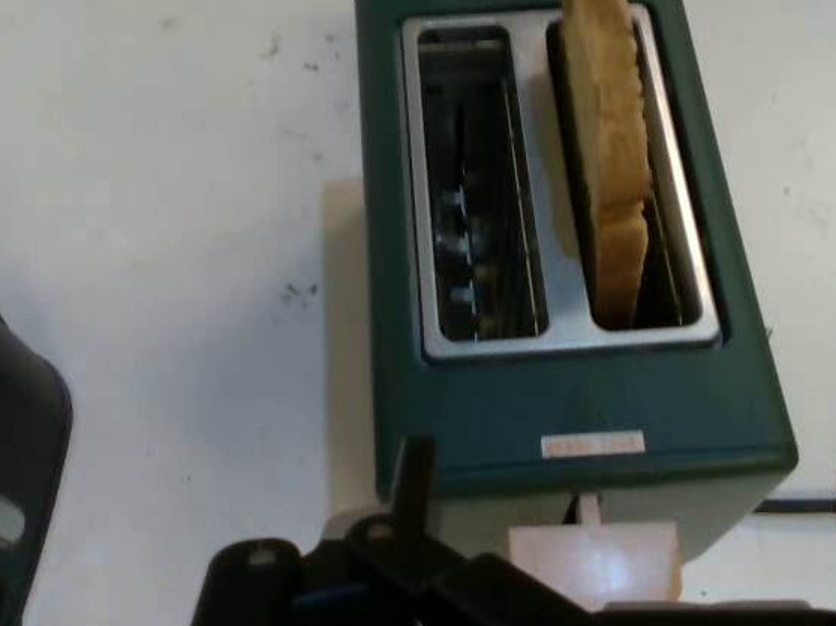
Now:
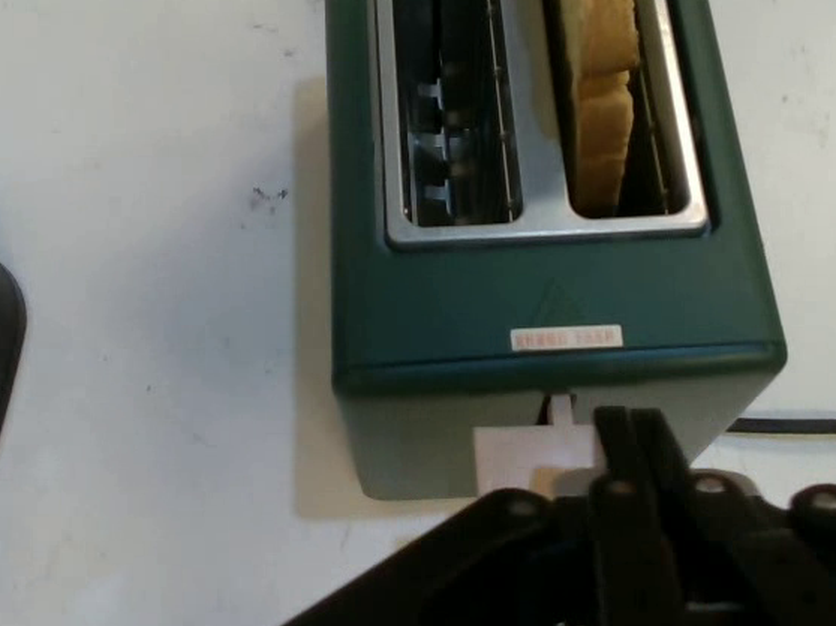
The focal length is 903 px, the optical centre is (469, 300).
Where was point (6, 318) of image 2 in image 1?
[55, 413]
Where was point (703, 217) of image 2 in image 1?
[715, 329]
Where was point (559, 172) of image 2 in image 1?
[581, 288]
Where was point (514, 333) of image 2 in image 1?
[544, 440]
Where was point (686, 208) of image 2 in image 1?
[699, 320]
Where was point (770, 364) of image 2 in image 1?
[783, 465]
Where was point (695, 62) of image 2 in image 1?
[702, 182]
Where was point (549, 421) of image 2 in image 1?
[577, 520]
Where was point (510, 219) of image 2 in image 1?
[536, 331]
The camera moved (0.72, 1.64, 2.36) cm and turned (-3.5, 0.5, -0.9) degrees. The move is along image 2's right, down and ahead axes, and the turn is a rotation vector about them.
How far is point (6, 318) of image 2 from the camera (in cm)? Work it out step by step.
Same point in image 1: (55, 413)
Lens distortion: small
With the camera's turn undone = (55, 413) rotated by (3.5, -0.5, 0.9) degrees = (46, 351)
Disparity in x = 46 − 6 = 40 px
Pixels from centre = 46 − 469 = -423 px
Depth = (focal length × move right − pixels from centre × move ahead) / disparity = (903 × 0.72 − (-423) × 2.36) / 40 = (650.16 − (-998.28)) / 40 = 1648.44 / 40 = 41.2 cm
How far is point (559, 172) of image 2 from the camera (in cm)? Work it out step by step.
Same point in image 1: (581, 288)
Lens distortion: small
With the camera's turn undone = (581, 288) rotated by (3.5, -0.5, 0.9) degrees = (574, 234)
Disparity in y = 234 − 172 = 62 px
Pixels from centre = 234 − 300 = -66 px
Depth = (focal length × move down − pixels from centre × move ahead) / disparity = (903 × 1.64 − (-66) × 2.36) / 62 = (1480.92 − (-155.76)) / 62 = 1636.68 / 62 = 26.4 cm
